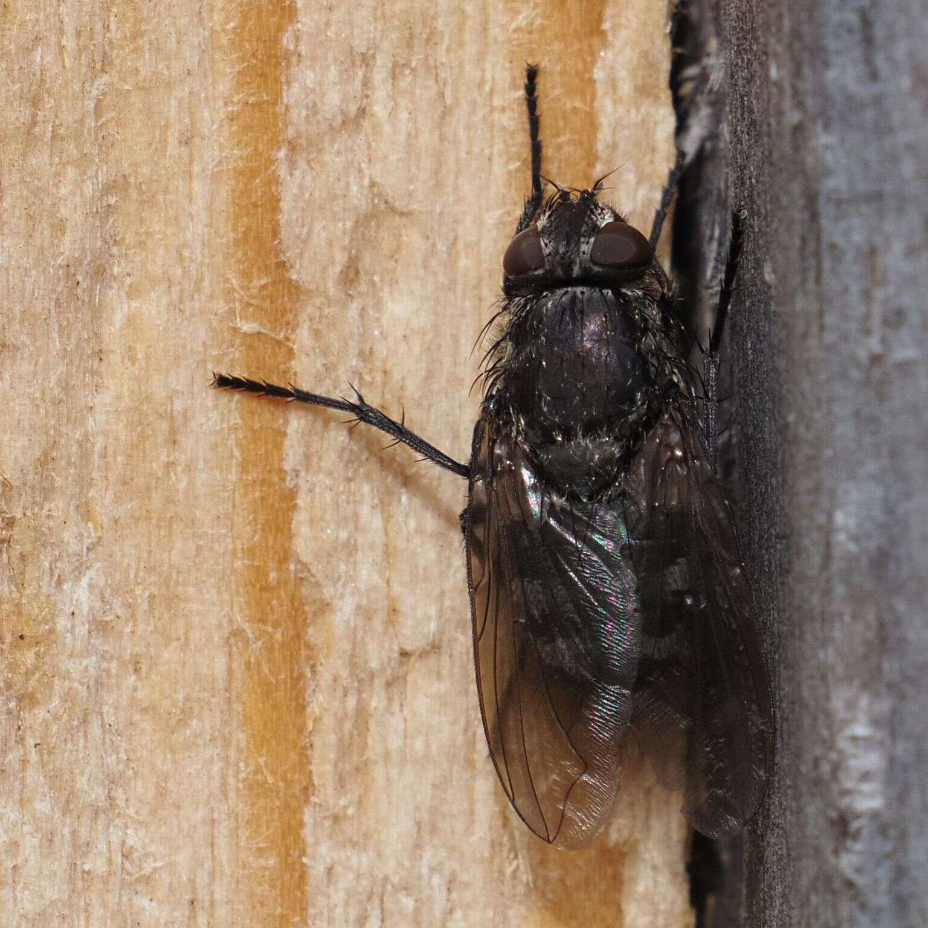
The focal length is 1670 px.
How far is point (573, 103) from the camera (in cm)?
2.4
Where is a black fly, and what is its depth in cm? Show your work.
Location: (603, 531)
Opposite edges: (535, 73), (696, 828)
Size in pixels = √((696 − 535)² + (828 − 73)²) = 772 px
True size ≈ 1.1 cm
Distance from the camera = focal length × true size ÷ size in pixels = 1670 × 1.1 ÷ 772 = 2.4 cm
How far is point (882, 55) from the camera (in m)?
0.018
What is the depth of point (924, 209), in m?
0.018
